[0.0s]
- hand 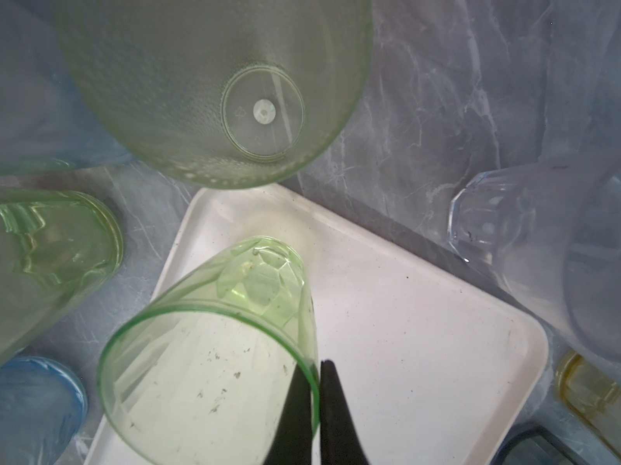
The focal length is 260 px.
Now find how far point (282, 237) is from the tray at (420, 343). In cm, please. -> 12.5 centimeters
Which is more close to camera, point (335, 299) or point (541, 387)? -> point (335, 299)
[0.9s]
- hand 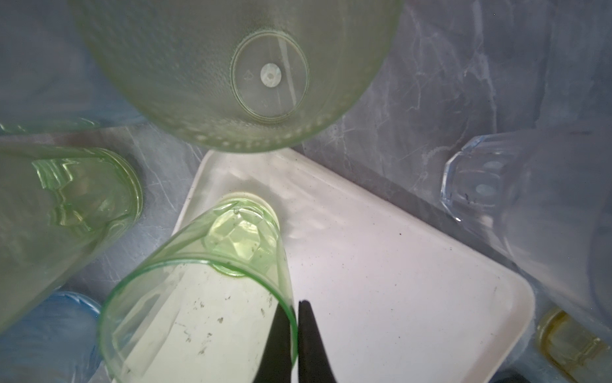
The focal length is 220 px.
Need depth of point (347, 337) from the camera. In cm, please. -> 18.5 centimeters
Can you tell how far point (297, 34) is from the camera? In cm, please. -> 13.8 centimeters
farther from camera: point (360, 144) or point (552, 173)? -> point (360, 144)
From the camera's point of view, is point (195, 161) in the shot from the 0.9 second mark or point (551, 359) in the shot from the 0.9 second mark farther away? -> point (551, 359) in the shot from the 0.9 second mark
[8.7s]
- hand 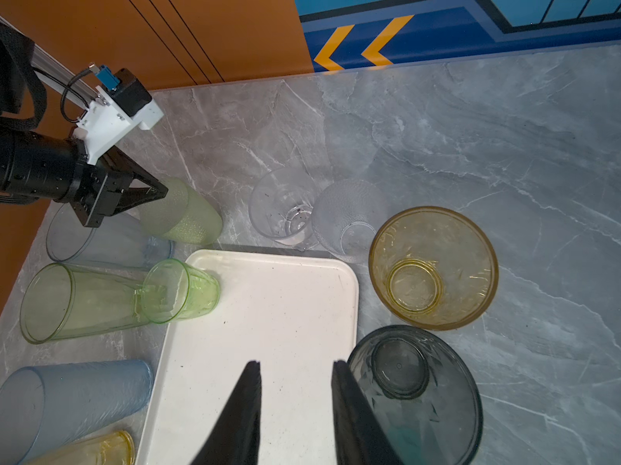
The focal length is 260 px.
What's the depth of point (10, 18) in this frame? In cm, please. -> 47.7 centimeters
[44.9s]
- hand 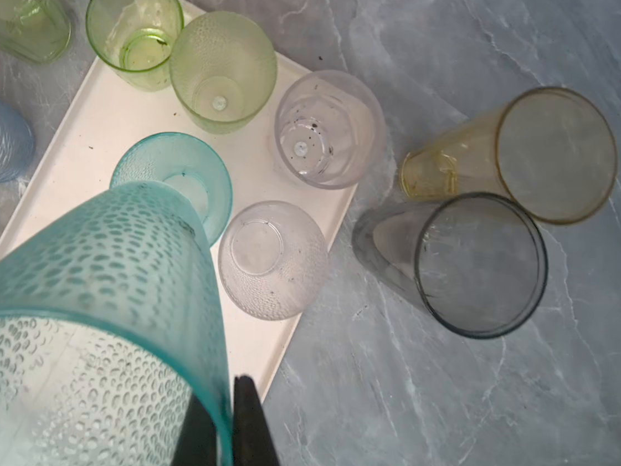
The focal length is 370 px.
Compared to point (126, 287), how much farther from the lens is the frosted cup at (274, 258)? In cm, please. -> 18.8 centimeters
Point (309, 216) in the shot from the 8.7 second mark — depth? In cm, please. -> 37.8 centimeters
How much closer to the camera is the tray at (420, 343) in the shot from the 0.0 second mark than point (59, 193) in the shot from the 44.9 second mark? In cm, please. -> 11.1 centimeters
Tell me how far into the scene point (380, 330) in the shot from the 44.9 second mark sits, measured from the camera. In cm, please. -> 39.7 centimeters
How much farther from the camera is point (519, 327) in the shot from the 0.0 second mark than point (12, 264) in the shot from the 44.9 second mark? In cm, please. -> 11.7 centimeters
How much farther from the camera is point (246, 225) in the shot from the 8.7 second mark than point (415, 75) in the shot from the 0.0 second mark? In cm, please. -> 24.5 centimeters
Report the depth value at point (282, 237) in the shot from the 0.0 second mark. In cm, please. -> 17.1 centimeters
